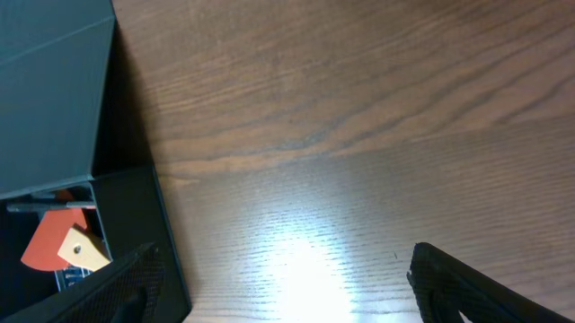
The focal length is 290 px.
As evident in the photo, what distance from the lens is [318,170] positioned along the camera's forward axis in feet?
0.93

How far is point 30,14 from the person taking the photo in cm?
33.9

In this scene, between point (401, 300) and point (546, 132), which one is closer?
point (546, 132)

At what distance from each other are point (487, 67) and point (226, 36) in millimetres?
232

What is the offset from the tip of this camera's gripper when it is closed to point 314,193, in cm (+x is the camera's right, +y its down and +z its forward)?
(3.0, -0.2, 19.3)

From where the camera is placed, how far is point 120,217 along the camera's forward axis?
269 mm

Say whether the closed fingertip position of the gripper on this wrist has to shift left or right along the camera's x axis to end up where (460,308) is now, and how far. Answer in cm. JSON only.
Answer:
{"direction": "right", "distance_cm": 4.3}

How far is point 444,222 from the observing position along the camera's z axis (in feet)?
0.86

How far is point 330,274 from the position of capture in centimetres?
29.6

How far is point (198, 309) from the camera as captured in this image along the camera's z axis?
1.129 ft

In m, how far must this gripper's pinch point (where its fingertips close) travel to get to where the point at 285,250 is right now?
0.22

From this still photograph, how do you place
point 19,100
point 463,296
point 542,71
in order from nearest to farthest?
point 463,296, point 542,71, point 19,100

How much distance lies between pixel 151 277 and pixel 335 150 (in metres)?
0.21

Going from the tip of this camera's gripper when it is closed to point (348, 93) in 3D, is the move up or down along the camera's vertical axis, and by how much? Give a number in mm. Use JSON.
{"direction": "up", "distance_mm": 95}

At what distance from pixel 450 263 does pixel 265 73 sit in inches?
9.52

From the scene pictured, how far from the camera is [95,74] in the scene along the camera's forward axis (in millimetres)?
296

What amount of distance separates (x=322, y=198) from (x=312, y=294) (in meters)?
0.10

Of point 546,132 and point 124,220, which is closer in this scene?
point 546,132

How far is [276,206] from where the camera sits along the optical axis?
300 millimetres

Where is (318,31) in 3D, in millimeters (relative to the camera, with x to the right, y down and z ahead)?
(30, -116, 263)

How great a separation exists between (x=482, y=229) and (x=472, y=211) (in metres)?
0.02

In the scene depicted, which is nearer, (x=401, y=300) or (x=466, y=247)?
(x=466, y=247)

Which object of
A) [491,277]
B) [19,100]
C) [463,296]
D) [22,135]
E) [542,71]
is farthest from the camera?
[19,100]

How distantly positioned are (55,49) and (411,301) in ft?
1.55

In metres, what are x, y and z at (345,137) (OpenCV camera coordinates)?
(0.056, -0.021, 0.272)

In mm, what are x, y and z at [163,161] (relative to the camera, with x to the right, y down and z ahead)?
(-135, 2, 326)

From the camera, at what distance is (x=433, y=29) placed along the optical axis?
24.0 centimetres
